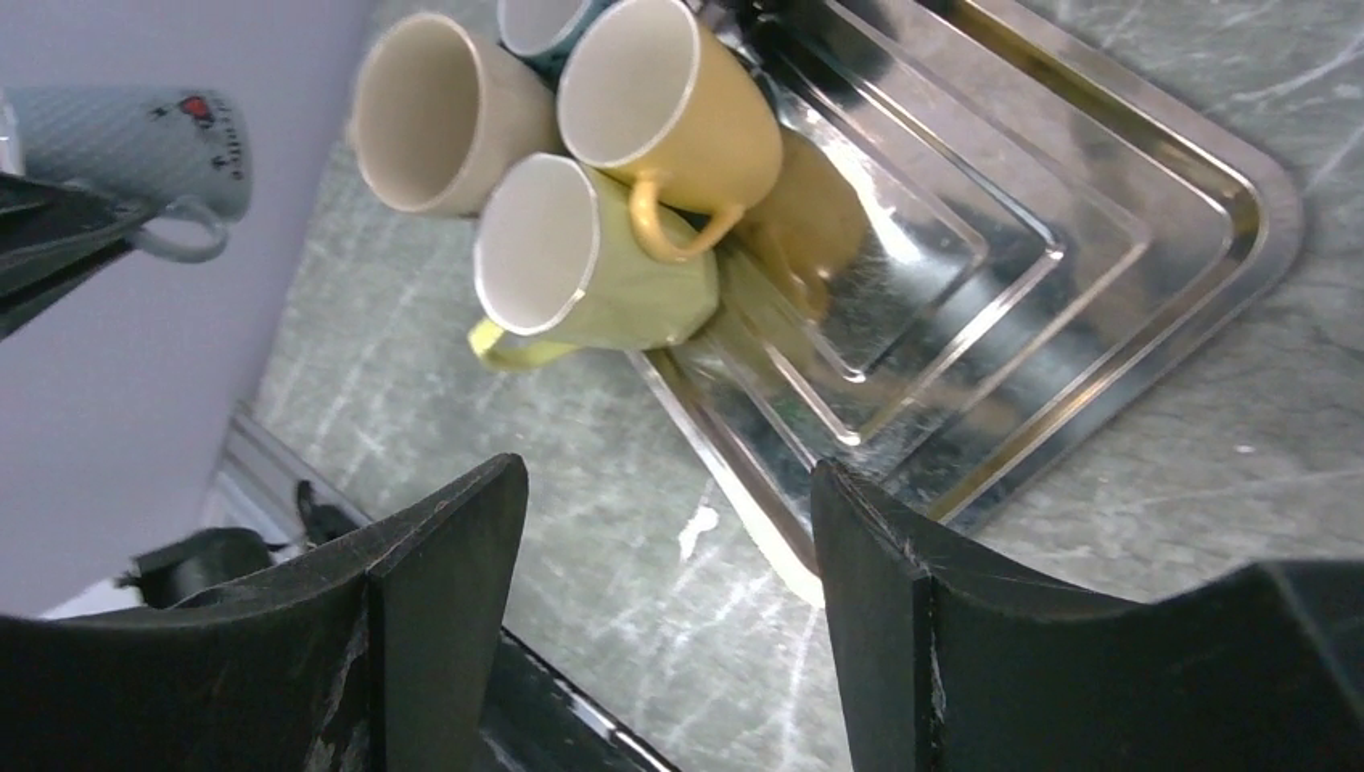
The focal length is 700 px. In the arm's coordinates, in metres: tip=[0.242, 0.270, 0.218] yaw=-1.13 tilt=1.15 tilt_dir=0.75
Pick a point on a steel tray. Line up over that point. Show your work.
Steel tray: pixel (1020, 229)
Going straight down, the gripper lands at: (944, 492)
Gap right in the picture ≈ 0.041 m
Gap up in the picture ≈ 0.115 m
Picture right, in the arm's axes = (cos(yaw), sin(yaw)) = (cos(-1.13), sin(-1.13)) = (0.427, -0.904)
Picture up, in the arm's axes = (-sin(yaw), cos(yaw)) = (0.904, 0.427)
Move = gap right · picture right + gap up · picture up = 0.041 · (0.427, -0.904) + 0.115 · (0.904, 0.427) = (0.121, 0.012) m
Target = tip + move = (0.242, 0.270) + (0.121, 0.012) = (0.363, 0.282) m
Distance to move = √(0.121² + 0.012²) = 0.122 m
Lined up before the move (within 0.02 m)? 0.122 ≥ 0.02, so no
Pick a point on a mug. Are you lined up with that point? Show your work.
Mug: pixel (665, 113)
Going straight down, the gripper lands at: (944, 492)
Gap right in the picture ≈ -0.079 m
Gap up in the picture ≈ 0.162 m
Picture right, in the arm's axes = (cos(yaw), sin(yaw)) = (cos(-1.13), sin(-1.13)) = (0.427, -0.904)
Picture up, in the arm's axes = (-sin(yaw), cos(yaw)) = (0.904, 0.427)
Move = gap right · picture right + gap up · picture up = -0.079 · (0.427, -0.904) + 0.162 · (0.904, 0.427) = (0.113, 0.141) m
Target = tip + move = (0.242, 0.270) + (0.113, 0.141) = (0.355, 0.411) m
Distance to move = √(0.113² + 0.141²) = 0.181 m
Lined up (within 0.02 m)? 0.181 ≥ 0.02, so no
